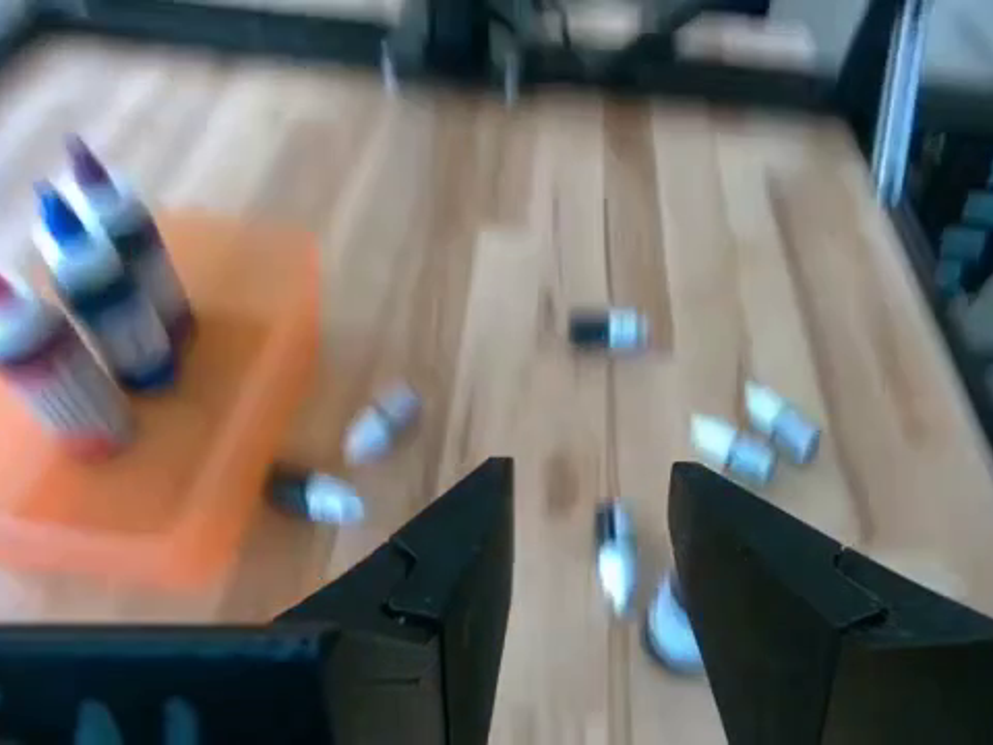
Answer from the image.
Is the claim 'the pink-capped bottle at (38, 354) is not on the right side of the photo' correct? yes
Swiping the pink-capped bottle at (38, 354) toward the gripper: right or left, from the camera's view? right
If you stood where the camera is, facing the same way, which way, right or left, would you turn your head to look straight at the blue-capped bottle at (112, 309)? left
